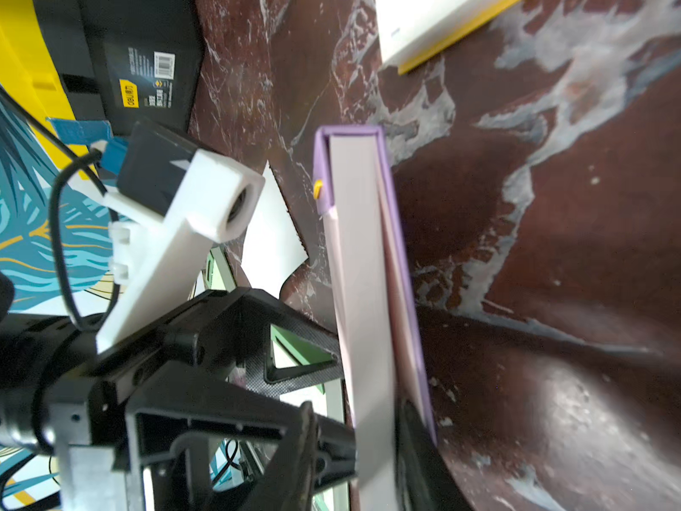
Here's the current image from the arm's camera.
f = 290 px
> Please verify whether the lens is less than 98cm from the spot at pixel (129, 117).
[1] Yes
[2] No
[1]
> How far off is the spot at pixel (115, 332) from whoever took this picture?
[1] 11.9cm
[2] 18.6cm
[1]
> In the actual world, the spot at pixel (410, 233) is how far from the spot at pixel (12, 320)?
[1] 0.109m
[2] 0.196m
[2]
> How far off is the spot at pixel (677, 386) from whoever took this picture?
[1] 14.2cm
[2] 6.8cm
[2]
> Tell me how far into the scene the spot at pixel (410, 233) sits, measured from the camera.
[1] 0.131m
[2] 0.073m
[1]
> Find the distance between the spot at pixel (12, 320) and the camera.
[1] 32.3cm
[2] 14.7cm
[2]
